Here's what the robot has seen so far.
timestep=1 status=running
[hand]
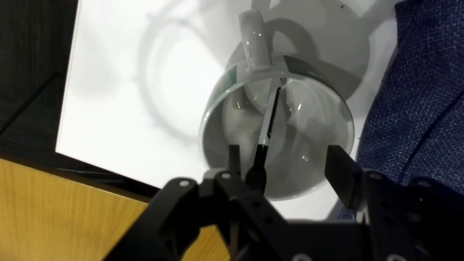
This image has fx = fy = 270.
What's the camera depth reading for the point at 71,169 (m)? Around 0.331m.
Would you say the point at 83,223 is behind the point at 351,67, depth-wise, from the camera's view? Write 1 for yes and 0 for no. 1
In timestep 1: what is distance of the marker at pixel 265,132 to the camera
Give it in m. Around 0.227m.
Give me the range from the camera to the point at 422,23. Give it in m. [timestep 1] Around 0.223m.
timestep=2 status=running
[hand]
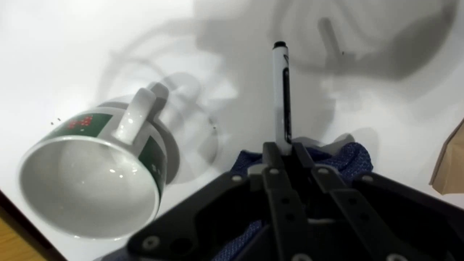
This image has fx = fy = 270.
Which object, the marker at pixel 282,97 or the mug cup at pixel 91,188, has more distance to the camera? The mug cup.
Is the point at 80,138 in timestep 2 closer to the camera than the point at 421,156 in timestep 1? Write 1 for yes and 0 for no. 1
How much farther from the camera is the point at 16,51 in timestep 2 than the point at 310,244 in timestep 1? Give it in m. 0.173m.
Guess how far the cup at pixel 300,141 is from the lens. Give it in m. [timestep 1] Around 0.259m.
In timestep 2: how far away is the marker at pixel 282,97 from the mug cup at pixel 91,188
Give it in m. Around 0.232m.
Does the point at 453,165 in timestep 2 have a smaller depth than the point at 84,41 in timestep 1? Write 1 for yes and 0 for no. 0
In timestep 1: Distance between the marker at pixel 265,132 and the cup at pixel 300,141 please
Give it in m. Around 0.051m.
